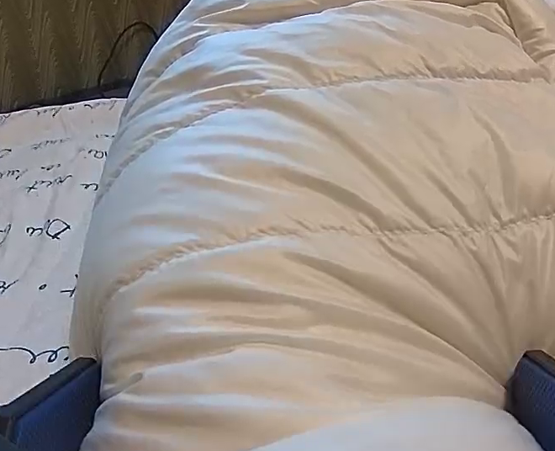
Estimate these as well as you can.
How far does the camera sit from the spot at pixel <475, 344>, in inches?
The spot at pixel <475, 344> sits about 5.3 inches away.
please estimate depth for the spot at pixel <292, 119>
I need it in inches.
The spot at pixel <292, 119> sits about 6.6 inches away.
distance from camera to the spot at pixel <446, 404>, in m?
That's 0.114 metres.
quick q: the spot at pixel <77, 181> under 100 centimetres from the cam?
Yep.
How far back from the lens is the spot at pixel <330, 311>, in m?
The spot at pixel <330, 311> sits about 0.124 metres away.
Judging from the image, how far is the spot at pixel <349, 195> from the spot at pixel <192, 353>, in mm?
approx 55 millimetres
